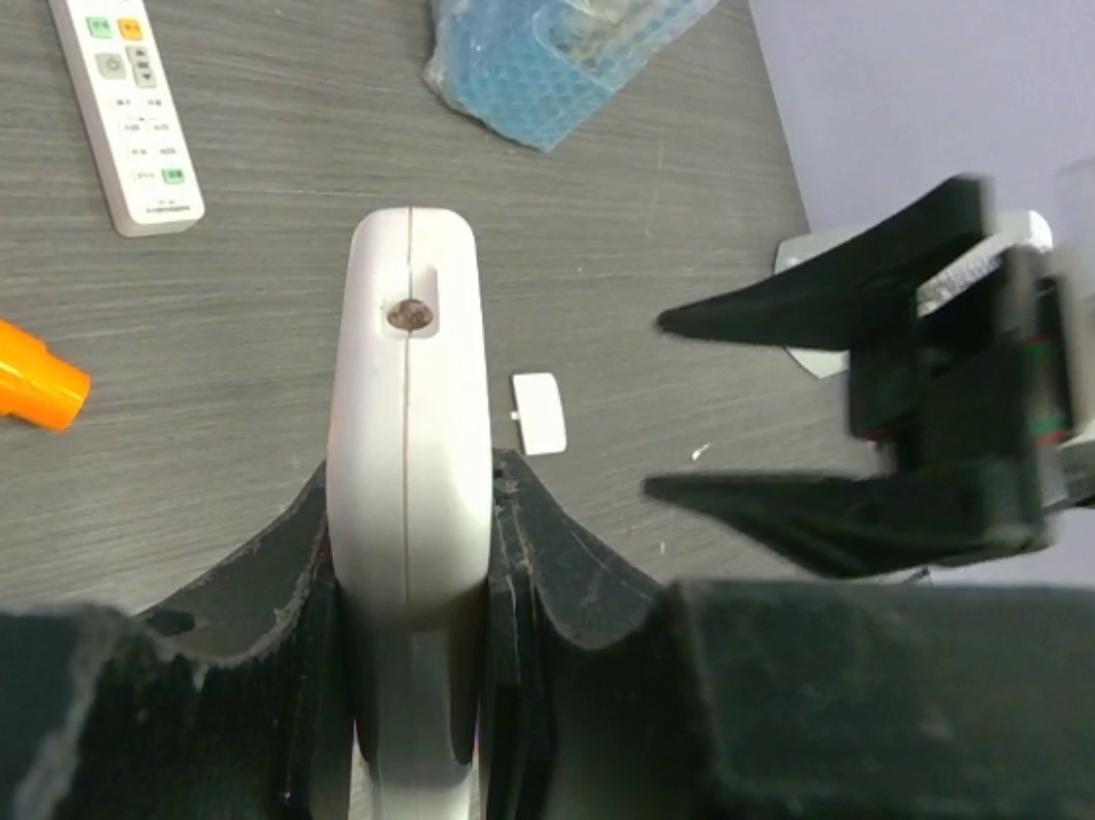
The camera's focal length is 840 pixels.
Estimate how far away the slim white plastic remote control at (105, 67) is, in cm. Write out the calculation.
Physical size ≈ 3.9 cm
Endpoints: (72, 78), (158, 52)
Size in pixels = √((158 - 72)² + (78 - 52)²) = 90 px
Depth = focal length · physical size / size in pixels = 840 · 3.9 / 90 = 36.4 cm
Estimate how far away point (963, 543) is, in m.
0.23
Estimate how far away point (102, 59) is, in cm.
36.0
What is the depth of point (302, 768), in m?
0.08
